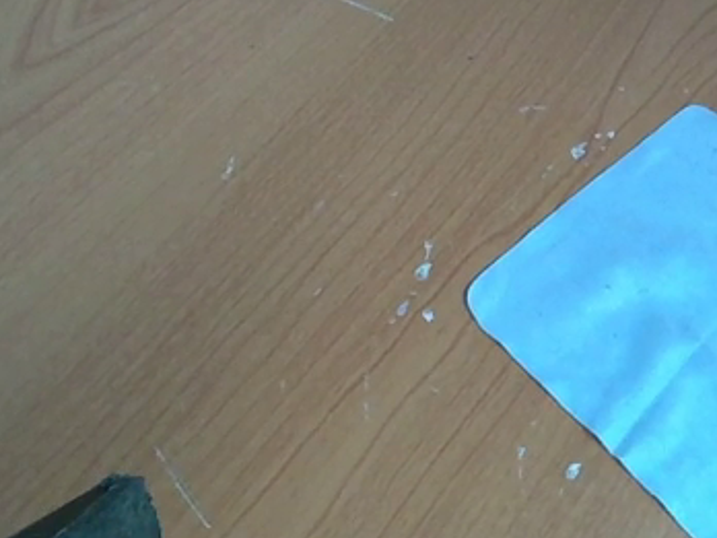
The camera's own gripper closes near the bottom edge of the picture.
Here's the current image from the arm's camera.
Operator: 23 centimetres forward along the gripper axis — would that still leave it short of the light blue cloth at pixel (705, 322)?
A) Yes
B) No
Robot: B
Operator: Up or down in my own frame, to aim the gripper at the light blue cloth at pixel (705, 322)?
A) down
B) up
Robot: A
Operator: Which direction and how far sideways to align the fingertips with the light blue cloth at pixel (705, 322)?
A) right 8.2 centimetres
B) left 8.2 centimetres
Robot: A
